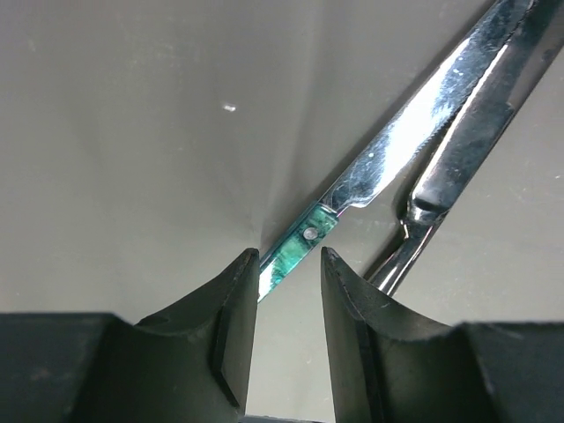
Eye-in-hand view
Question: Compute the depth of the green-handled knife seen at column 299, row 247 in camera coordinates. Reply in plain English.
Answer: The camera is separated from the green-handled knife seen at column 299, row 247 by 6.0 inches.

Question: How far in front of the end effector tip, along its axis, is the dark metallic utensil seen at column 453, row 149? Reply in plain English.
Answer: The forward distance from the fingertips along the gripper's pointing direction to the dark metallic utensil seen at column 453, row 149 is 0.8 inches.

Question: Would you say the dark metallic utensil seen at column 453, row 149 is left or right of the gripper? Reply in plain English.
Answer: To bring the tool in line with the dark metallic utensil seen at column 453, row 149, nudge it right.

